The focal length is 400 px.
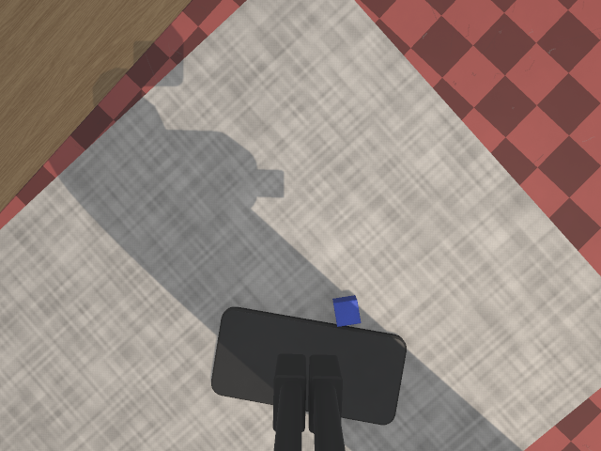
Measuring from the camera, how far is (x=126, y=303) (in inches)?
13.89

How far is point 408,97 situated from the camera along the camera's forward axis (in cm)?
33.8

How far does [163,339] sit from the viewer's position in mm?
352

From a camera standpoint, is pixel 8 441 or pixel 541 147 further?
pixel 8 441

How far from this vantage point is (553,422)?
33.9cm

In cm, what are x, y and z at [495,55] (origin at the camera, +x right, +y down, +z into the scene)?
(16.3, -14.2, 33.4)

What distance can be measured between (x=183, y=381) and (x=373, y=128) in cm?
27.5

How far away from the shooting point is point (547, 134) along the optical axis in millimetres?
334

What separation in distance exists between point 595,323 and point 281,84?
0.334m

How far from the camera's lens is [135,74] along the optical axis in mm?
348

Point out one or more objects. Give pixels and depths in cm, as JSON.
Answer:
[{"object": "phone", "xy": [279, 333], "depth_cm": 33.9}, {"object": "block", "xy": [346, 310], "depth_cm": 32.5}]

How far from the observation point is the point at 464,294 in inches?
13.37

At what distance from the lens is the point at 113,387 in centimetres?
35.5

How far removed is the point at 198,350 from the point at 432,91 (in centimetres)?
30.1

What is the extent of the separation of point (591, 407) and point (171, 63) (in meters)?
0.464

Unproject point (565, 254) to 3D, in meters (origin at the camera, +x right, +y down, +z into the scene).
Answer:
(0.223, 0.024, 0.335)
